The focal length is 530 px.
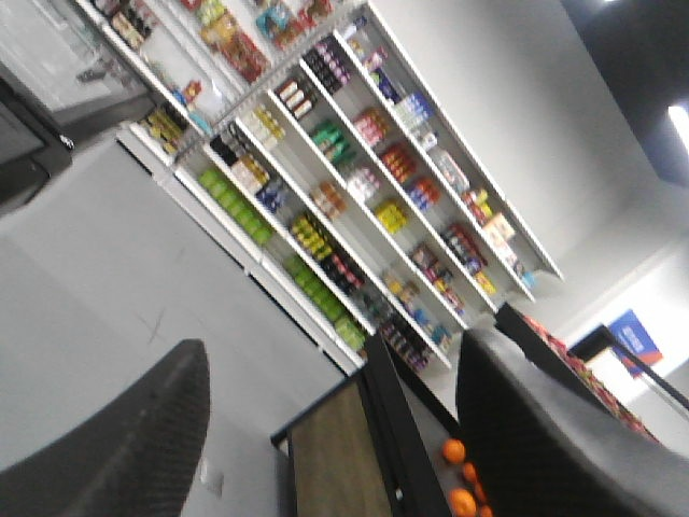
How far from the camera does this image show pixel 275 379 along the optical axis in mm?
3228

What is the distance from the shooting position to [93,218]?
8.786 feet

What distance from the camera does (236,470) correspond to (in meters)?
2.246

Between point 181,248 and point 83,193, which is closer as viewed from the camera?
point 83,193

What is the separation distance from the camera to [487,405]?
10.2 cm

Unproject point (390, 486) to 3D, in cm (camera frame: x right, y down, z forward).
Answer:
(21.3, 90.3, 191.9)

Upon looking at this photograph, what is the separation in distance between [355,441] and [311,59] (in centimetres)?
254.4

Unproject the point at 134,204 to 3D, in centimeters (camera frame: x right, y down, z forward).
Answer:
(-118.1, -17.8, 321.8)

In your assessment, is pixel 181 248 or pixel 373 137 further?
pixel 373 137

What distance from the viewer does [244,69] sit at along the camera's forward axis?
12.861 ft

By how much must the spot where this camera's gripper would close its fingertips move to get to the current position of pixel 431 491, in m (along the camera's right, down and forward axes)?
(0.320, 0.793, 1.592)

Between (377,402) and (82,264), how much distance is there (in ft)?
4.599

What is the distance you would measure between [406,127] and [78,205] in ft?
7.335

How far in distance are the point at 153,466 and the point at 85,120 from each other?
1058 millimetres

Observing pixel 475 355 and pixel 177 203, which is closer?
pixel 475 355

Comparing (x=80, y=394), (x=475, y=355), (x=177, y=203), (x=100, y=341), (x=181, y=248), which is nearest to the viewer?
(x=475, y=355)

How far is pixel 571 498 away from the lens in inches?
2.79

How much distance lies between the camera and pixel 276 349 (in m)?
3.552

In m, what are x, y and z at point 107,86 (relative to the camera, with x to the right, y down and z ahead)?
(-0.536, -0.353, 1.290)

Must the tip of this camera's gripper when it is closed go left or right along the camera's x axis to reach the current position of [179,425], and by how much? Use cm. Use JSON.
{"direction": "left", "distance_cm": 2.8}

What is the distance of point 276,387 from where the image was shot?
124.13 inches

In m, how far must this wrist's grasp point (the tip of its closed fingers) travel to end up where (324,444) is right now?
2.418

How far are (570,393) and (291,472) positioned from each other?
2530 millimetres

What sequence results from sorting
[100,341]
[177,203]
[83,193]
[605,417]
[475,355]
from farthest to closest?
[177,203] > [83,193] > [100,341] > [475,355] > [605,417]

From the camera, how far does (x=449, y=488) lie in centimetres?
198.0

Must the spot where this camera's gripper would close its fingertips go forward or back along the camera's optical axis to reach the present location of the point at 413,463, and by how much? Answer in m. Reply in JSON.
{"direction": "forward", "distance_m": 1.722}

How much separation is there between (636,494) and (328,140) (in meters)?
3.910
